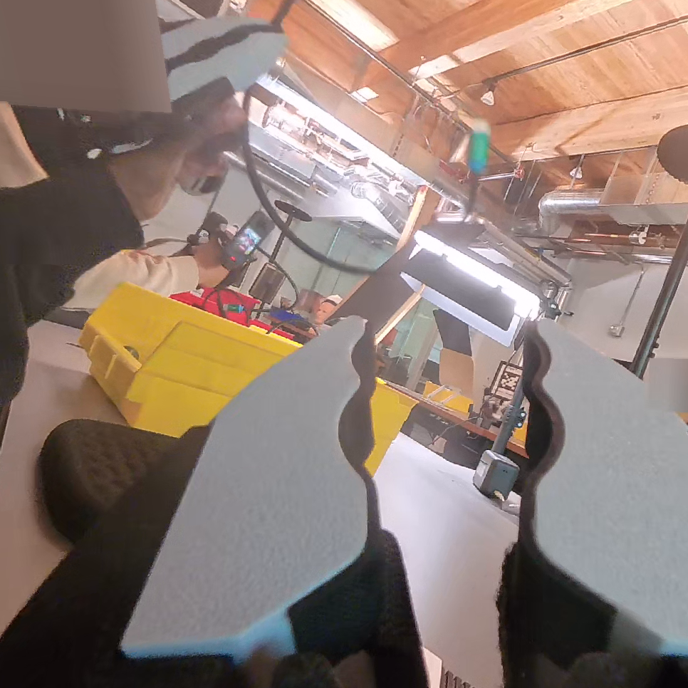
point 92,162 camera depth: 427 mm
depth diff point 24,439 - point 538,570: 353 mm
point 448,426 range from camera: 3019 mm
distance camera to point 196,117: 415 mm
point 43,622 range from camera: 71 mm
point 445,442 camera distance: 3097 mm
